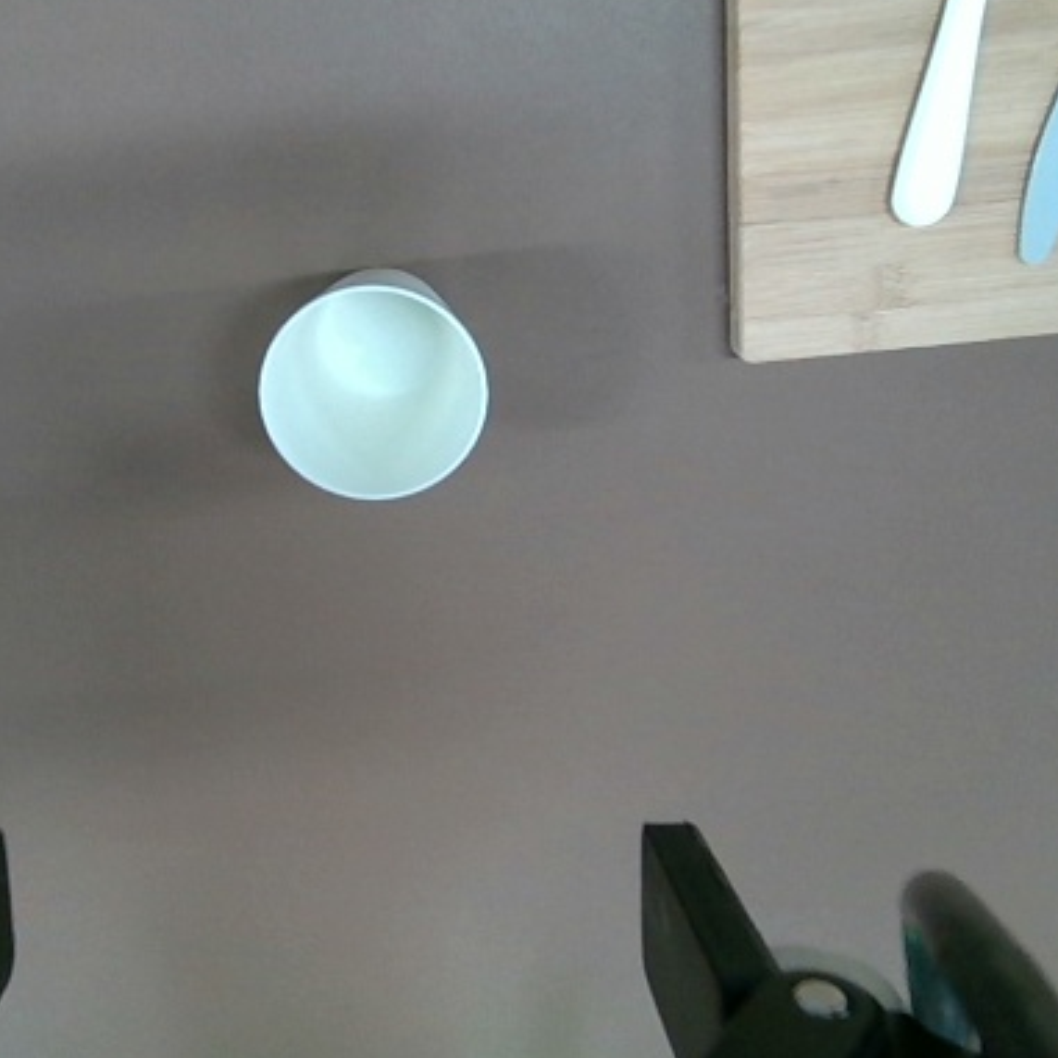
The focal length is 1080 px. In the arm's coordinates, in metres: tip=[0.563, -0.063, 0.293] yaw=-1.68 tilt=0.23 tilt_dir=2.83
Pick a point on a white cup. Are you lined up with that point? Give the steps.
White cup: pixel (373, 379)
Where the gripper would land: (394, 357)
Offset right in the image ≈ -0.009 m
Offset up in the image ≈ -0.009 m
Image right, in the arm's axes = (cos(yaw), sin(yaw)) = (cos(-1.68), sin(-1.68)) = (-0.109, -0.994)
Image up, in the arm's axes = (-sin(yaw), cos(yaw)) = (0.994, -0.109)
Move = offset right × image right + offset up × image up = -0.009 × (-0.109, -0.994) + (-0.009) × (0.994, -0.109) = (-0.008, 0.010) m
New position = tip + move = (0.563, -0.063) + (-0.008, 0.010) = (0.555, -0.053) m
Length of the move = √((-0.008)² + 0.010²) = 0.013 m
Lined up (within 0.02 m)? 0.013 < 0.02, so yes
